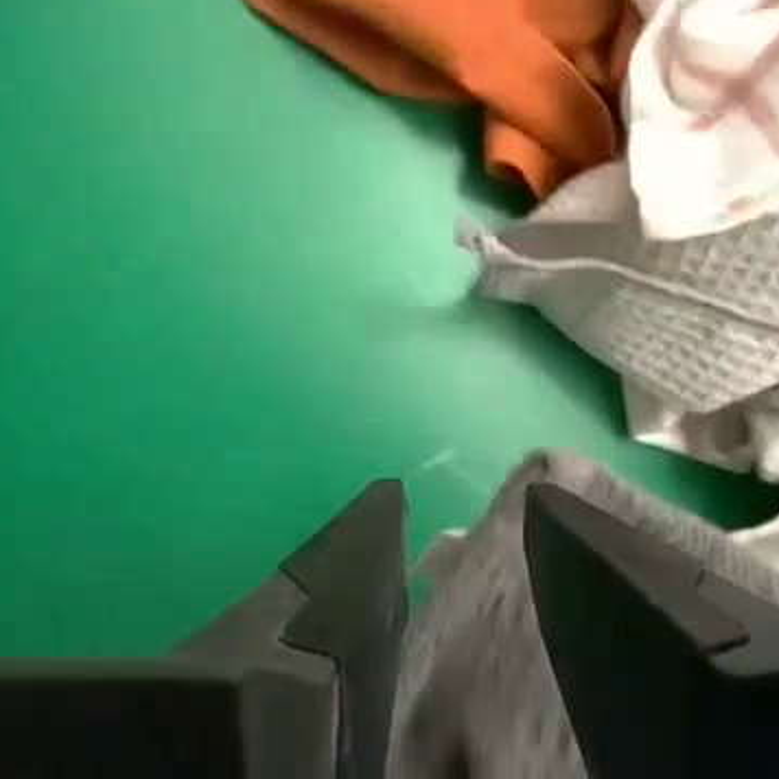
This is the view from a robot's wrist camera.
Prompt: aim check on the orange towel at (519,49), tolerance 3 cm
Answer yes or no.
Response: No

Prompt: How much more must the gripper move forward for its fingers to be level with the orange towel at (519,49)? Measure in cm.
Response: Approximately 19 cm

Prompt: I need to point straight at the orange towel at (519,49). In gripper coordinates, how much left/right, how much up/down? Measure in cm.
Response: 3 cm right, 8 cm up

